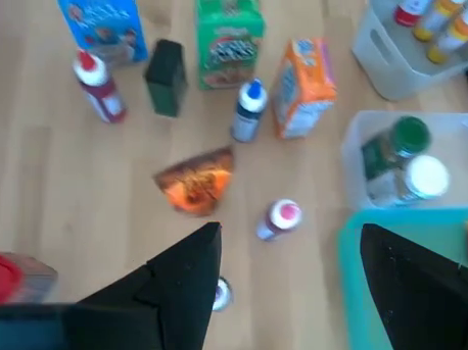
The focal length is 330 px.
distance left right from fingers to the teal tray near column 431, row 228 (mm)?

220mm to the right.

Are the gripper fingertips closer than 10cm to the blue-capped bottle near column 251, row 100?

Nope.

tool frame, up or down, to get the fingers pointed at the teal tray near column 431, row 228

Down.

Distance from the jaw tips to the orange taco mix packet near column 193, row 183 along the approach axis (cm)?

21.8cm.

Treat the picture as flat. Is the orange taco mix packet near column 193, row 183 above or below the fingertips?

Above.

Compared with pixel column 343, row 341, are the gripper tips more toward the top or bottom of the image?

Top.

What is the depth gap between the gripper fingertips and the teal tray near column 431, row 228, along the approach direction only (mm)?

307mm.

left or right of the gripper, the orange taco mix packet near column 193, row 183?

Left.

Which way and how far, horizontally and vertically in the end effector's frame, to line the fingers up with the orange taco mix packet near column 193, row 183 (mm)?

81mm to the left and 64mm down.

